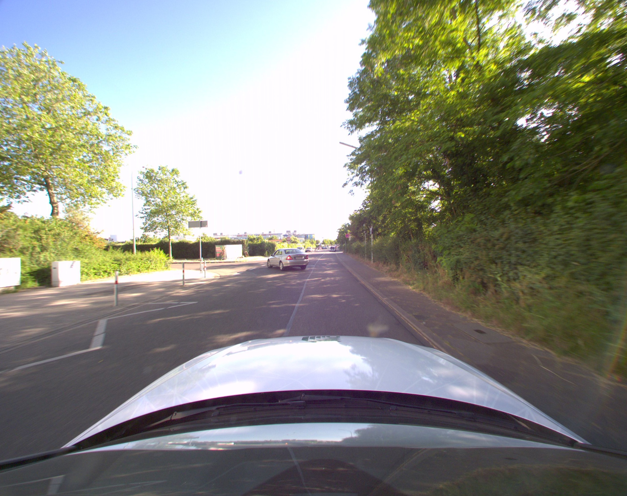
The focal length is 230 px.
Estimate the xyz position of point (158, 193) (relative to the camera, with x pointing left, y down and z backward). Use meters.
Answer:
(17.49, -5.72, -25.74)

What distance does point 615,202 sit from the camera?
10.2 ft

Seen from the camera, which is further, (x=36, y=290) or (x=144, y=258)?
(x=144, y=258)

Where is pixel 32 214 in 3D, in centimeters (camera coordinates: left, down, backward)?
(1981, -218, -1626)

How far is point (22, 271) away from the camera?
8.88 meters

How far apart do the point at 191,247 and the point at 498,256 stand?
127 ft

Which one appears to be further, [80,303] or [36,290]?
[36,290]

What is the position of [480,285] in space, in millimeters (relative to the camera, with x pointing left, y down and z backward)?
(-3726, 887, -5386)

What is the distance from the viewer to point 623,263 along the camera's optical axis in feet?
9.32

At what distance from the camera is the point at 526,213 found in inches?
201

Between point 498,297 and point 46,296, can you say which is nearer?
point 498,297

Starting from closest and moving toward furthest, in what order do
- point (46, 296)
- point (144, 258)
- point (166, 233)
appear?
point (46, 296) → point (144, 258) → point (166, 233)

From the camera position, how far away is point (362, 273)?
39.5 feet

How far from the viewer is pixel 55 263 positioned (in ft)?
33.5

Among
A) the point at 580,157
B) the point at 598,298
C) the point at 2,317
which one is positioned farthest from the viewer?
the point at 2,317

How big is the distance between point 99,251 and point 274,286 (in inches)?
543

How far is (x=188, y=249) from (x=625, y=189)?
40.8m

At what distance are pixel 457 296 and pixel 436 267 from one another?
7.54ft

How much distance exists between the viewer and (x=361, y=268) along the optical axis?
1426 cm

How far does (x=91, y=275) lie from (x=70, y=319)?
360 inches

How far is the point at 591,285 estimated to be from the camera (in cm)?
319

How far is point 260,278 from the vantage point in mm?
11414

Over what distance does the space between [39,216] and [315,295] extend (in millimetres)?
18976
